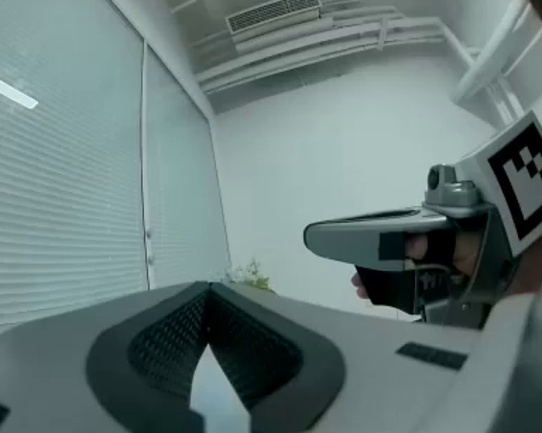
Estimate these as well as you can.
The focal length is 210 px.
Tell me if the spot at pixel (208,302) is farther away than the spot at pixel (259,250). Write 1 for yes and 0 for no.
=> 0
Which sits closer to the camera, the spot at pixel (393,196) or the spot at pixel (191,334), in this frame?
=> spot at pixel (191,334)
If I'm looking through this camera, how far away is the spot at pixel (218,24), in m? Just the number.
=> 1.64
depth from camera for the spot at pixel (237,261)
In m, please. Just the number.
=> 1.86
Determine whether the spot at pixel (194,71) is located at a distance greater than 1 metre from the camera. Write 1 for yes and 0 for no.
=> 1
